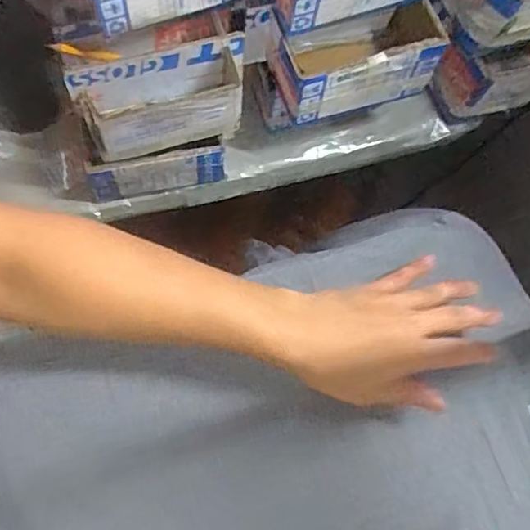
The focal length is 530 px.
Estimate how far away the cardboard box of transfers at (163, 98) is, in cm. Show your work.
Endpoints: (69, 95), (242, 61)
Physical size ≈ 18.2 cm
Apparent size = √((242 - 69)² + (95 - 61)²) = 176 px
Distance from the camera = focal length × physical size / apparent size = 530 × 18.2 / 176 = 54.8 cm
